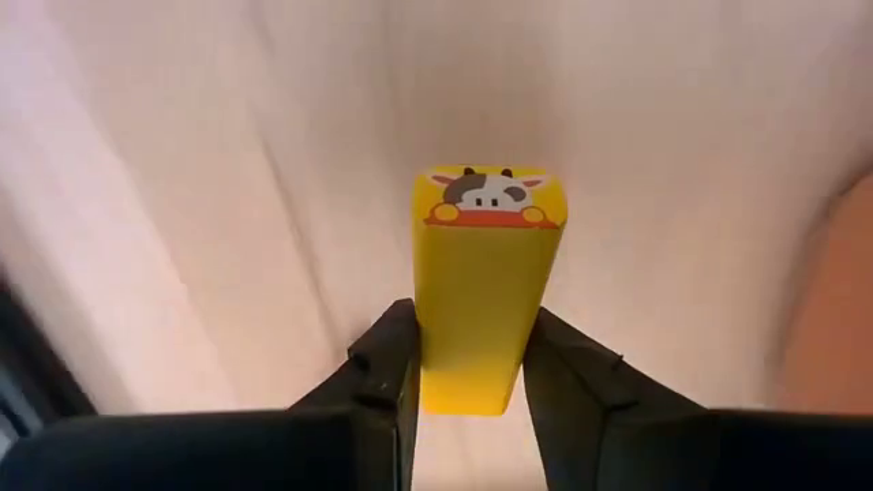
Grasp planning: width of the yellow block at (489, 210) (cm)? 2.3
